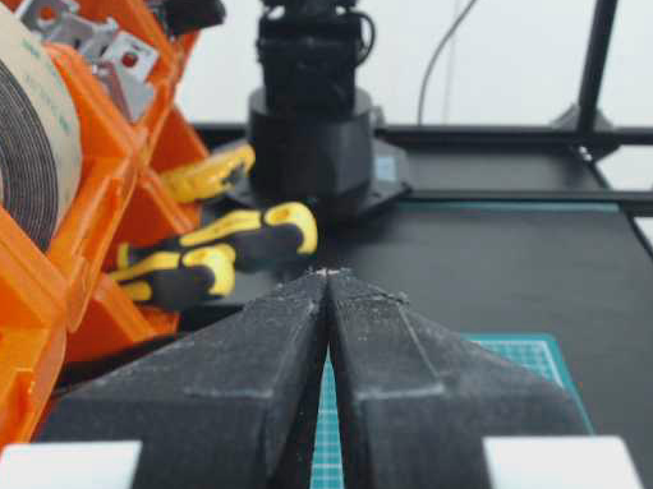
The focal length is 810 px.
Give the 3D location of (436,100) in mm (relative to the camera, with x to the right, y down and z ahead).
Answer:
(199, -261, 1470)

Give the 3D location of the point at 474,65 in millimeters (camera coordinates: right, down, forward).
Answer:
(262, -316, 1435)

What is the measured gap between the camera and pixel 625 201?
76.9 cm

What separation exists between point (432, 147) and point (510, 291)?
0.955 ft

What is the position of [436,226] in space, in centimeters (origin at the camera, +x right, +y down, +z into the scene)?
(9.8, -1.6, 72.7)

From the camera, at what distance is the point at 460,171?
82.9 cm

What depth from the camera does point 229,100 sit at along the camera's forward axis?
1.414 m

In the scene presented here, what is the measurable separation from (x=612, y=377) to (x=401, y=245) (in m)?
0.219

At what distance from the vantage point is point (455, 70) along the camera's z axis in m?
1.440

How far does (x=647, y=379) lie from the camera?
53.5 centimetres

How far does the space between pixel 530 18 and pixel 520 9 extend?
25mm

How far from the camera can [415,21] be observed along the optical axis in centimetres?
138.8

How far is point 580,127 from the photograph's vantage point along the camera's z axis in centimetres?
88.4

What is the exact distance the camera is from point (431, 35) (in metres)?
1.398

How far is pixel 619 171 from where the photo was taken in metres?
1.483

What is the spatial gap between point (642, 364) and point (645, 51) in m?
1.028
